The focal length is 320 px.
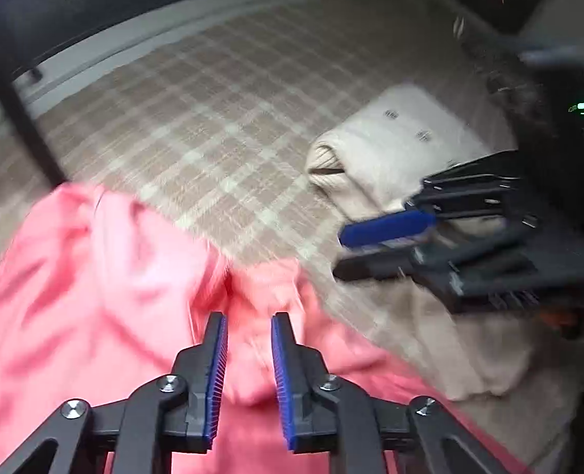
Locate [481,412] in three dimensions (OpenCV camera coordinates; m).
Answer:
(0.190, 0.166, 0.234)

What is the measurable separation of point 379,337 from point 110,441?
21.2 cm

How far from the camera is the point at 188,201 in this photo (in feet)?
0.785

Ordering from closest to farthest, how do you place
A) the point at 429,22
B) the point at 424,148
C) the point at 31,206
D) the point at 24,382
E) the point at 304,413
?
the point at 304,413 < the point at 24,382 < the point at 31,206 < the point at 424,148 < the point at 429,22

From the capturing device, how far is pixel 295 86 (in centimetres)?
33.4

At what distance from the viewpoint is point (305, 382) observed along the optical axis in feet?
0.281

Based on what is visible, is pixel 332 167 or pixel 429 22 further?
pixel 429 22

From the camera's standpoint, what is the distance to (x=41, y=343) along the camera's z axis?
161 millimetres

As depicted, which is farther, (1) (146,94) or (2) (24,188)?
(1) (146,94)

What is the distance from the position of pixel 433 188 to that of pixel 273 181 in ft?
0.509

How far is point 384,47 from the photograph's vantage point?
448 millimetres

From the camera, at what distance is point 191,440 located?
64 millimetres

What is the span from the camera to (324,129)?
0.314 m

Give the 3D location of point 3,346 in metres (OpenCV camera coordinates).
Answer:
(-0.206, 0.082, 0.149)

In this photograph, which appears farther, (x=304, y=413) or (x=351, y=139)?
(x=351, y=139)

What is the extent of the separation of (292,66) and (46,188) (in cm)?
30.5

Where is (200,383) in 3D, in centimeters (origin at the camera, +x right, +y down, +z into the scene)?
(-2.5, 4.3, 8.2)

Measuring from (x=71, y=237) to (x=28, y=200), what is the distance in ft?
0.227

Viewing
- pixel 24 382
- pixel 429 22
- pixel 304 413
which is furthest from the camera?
pixel 429 22

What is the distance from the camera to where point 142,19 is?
325 millimetres

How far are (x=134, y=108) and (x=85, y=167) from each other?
8.1 centimetres

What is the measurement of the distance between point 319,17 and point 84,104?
399 millimetres

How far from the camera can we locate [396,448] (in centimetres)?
6.9
